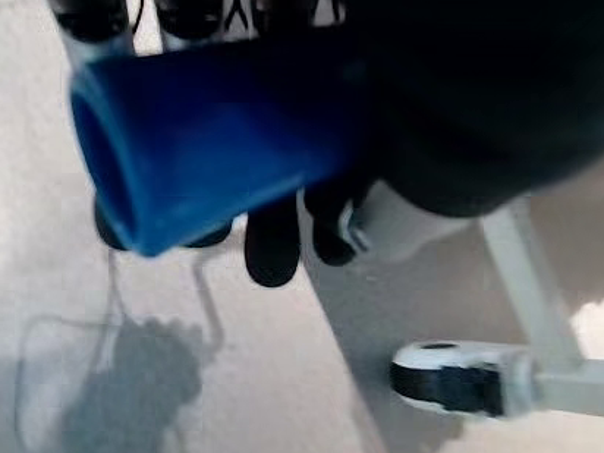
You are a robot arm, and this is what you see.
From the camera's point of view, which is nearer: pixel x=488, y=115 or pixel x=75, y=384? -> pixel x=488, y=115
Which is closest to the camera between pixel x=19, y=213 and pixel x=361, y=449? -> pixel x=19, y=213
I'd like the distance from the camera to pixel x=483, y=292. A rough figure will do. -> about 24 inches
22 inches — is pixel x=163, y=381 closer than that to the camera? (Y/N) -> Y
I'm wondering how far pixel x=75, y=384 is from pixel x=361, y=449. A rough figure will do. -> about 12 inches
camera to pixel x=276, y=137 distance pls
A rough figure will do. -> about 4 inches
